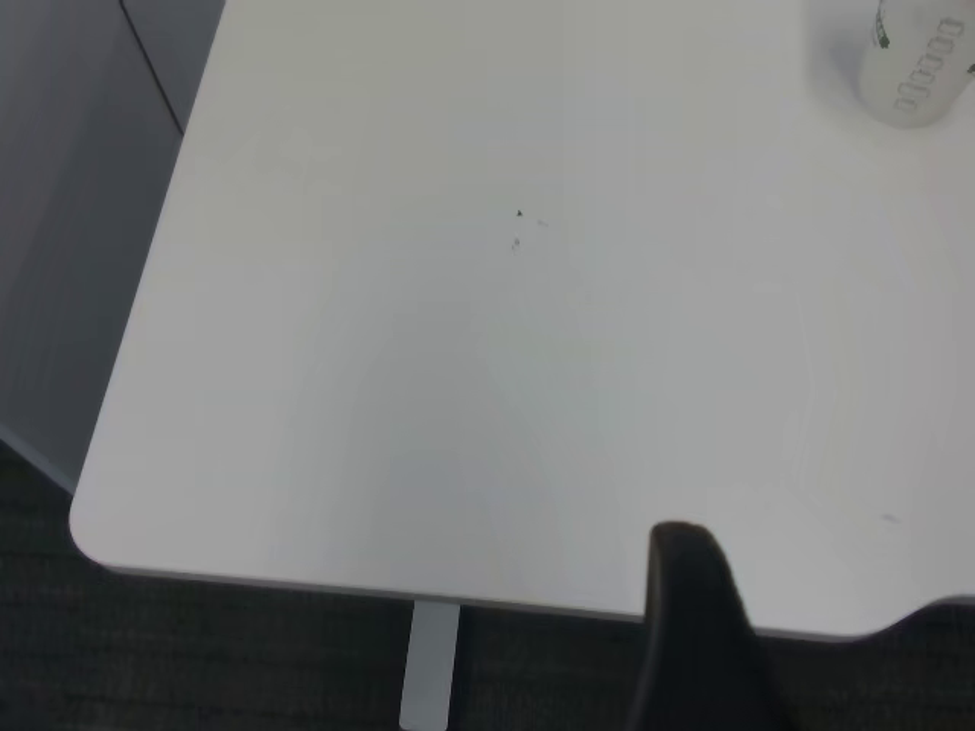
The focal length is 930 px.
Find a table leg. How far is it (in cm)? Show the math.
Pixel: (424, 707)
Edges: (408, 665), (452, 669)
Apparent size = sqrt((452 - 408)^2 + (669 - 665)^2) = 44 px
True size: about 6.4 cm
Distance = focal length * true size / apparent size = 930 * 6.4 / 44 = 135.3 cm
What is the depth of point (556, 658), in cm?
137.4
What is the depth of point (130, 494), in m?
0.510
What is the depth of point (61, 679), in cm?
138.5
